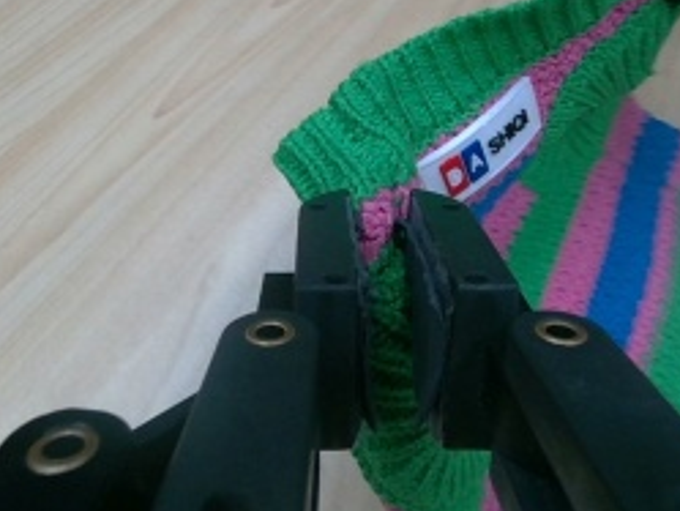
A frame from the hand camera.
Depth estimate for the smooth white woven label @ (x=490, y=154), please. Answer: 13.0 centimetres
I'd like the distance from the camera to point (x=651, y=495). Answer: 4.9 centimetres
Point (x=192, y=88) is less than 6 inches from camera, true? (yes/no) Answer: no
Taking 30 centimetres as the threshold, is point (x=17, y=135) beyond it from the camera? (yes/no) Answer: no
